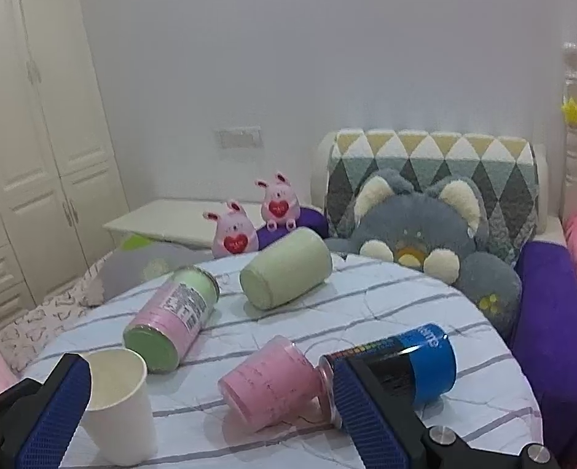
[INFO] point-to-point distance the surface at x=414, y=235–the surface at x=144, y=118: 5.0 feet
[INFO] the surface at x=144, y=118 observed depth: 6.0 feet
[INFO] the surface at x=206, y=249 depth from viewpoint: 4.4 feet
